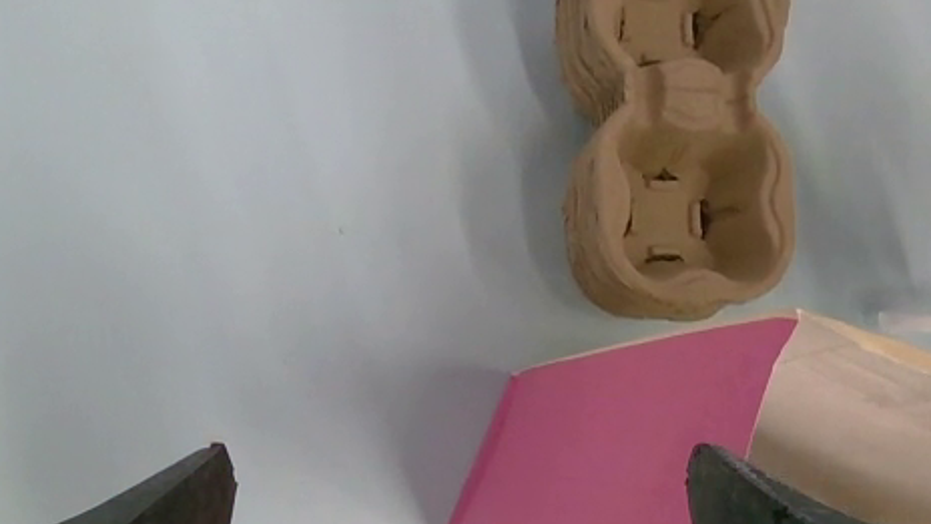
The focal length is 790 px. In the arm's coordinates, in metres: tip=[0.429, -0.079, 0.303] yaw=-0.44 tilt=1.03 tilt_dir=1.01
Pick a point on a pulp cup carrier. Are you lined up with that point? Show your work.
Pulp cup carrier: at (671, 107)
Going straight down, the gripper lands at: (356, 476)
Gap right in the picture ≈ 0.146 m
Gap up in the picture ≈ 0.179 m
Picture right, in the arm's axes = (cos(yaw), sin(yaw)) = (cos(-0.44), sin(-0.44)) = (0.905, -0.426)
Picture up, in the arm's axes = (-sin(yaw), cos(yaw)) = (0.426, 0.905)
Move = gap right × picture right + gap up × picture up = 0.146 × (0.905, -0.426) + 0.179 × (0.426, 0.905) = (0.208, 0.100) m
Goal = tip + move = (0.429, -0.079) + (0.208, 0.100) = (0.637, 0.021) m
Length of the move = √(0.208² + 0.100²) = 0.231 m
Lined up (within 0.02 m)? 0.231 ≥ 0.02, so no
